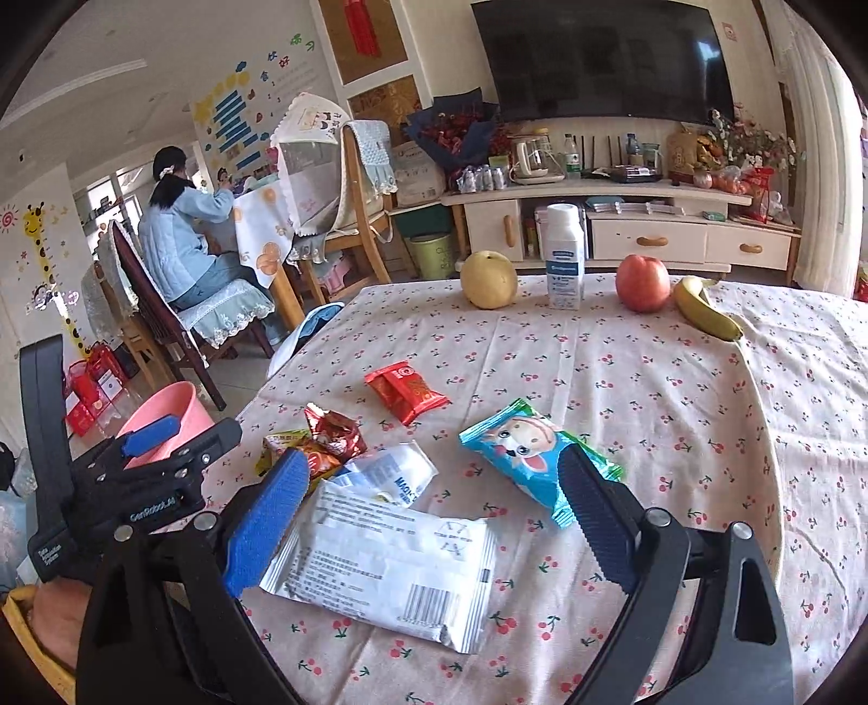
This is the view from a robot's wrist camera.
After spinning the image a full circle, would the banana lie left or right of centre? Right
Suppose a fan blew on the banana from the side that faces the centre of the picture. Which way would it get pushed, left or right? Right
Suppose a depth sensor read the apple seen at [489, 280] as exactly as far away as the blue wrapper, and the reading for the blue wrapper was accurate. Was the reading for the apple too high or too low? Too low
